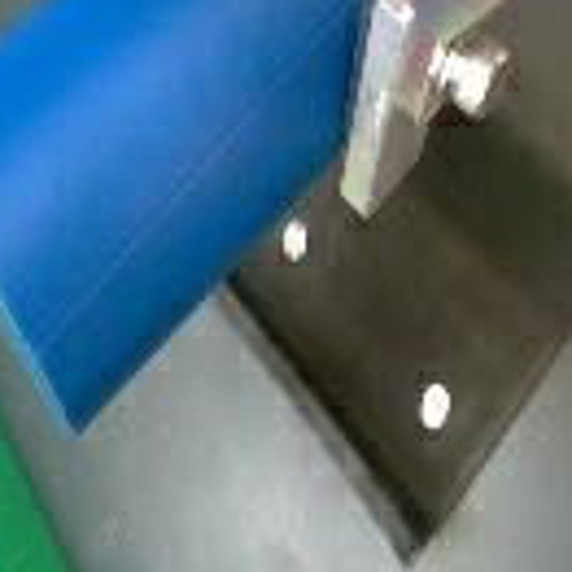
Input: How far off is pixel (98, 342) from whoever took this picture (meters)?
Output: 0.114 meters
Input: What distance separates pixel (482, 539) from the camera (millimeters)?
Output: 270 millimeters
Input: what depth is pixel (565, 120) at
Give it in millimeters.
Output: 281 millimeters
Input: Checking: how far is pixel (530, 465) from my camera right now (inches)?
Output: 10.6 inches
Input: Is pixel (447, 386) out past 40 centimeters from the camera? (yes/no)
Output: no
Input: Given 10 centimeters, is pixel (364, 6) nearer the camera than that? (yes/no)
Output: no
